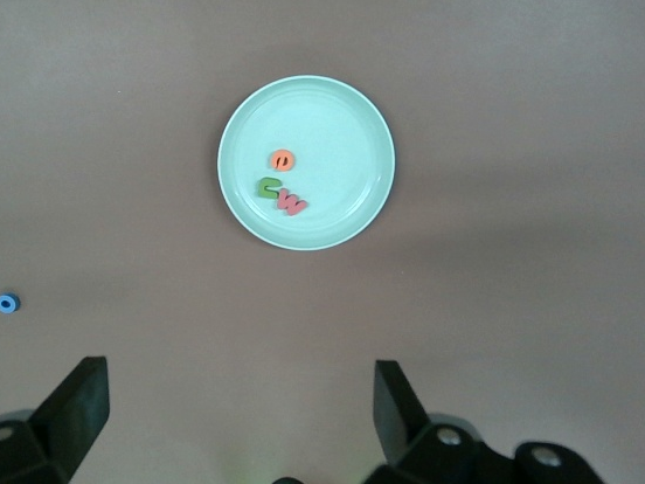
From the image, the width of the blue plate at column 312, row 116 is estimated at 198 millimeters.
